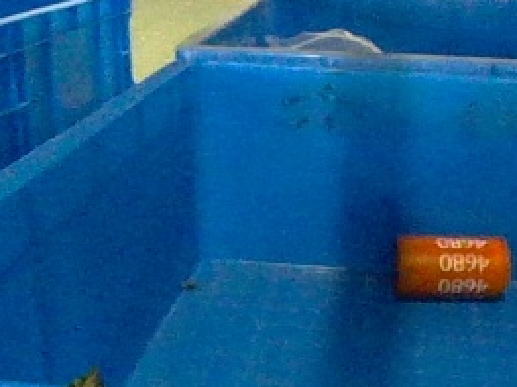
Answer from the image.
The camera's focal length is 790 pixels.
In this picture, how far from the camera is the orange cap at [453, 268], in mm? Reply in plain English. In camera coordinates, the orange cap at [453, 268] has a depth of 541 mm.
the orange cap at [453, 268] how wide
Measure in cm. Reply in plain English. The real-world width of the orange cap at [453, 268] is close to 4.4 cm.
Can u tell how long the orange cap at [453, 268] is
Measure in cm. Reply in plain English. The estimated length of the orange cap at [453, 268] is 8.0 cm.
